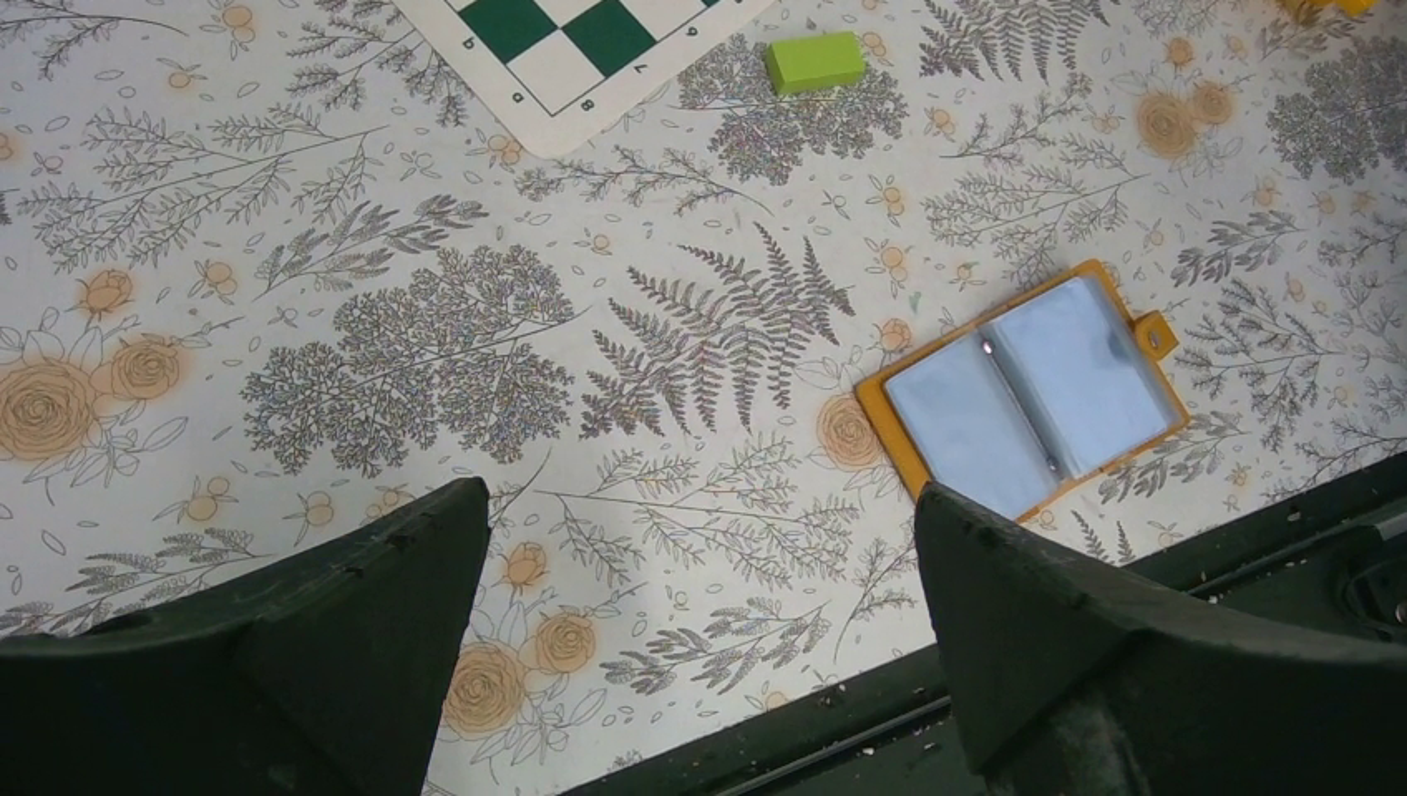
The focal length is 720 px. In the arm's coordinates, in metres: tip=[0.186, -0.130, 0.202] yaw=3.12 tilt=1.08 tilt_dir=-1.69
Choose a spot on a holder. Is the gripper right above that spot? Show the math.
Holder: pixel (880, 398)
Spot straight below the gripper: (625, 523)
Offset right in the picture ≈ 0.128 m
Offset up in the picture ≈ 0.064 m
Picture right, in the arm's axes = (cos(yaw), sin(yaw)) = (cos(3.12), sin(3.12)) = (-1.000, 0.022)
Picture up, in the arm's axes = (-sin(yaw), cos(yaw)) = (-0.022, -1.000)
Move = offset right × picture right + offset up × picture up = 0.128 × (-1.000, 0.022) + 0.064 × (-0.022, -1.000) = (-0.129, -0.061) m
Goal = tip + move = (0.186, -0.130) + (-0.129, -0.061) = (0.057, -0.191) m
Length of the move = √((-0.129)² + (-0.061)²) = 0.143 m
Lined up (within 0.02 m)? 0.143 ≥ 0.02, so no
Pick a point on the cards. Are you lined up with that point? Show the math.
Cards: pixel (964, 428)
Spot straight below the gripper: (625, 523)
Offset right in the picture ≈ 0.171 m
Offset up in the picture ≈ 0.049 m
Picture right, in the arm's axes = (cos(yaw), sin(yaw)) = (cos(3.12), sin(3.12)) = (-1.000, 0.022)
Picture up, in the arm's axes = (-sin(yaw), cos(yaw)) = (-0.022, -1.000)
Move = offset right × picture right + offset up × picture up = 0.171 × (-1.000, 0.022) + 0.049 × (-0.022, -1.000) = (-0.172, -0.045) m
Goal = tip + move = (0.186, -0.130) + (-0.172, -0.045) = (0.014, -0.175) m
Length of the move = √((-0.172)² + (-0.045)²) = 0.178 m
Lined up (within 0.02 m)? 0.178 ≥ 0.02, so no
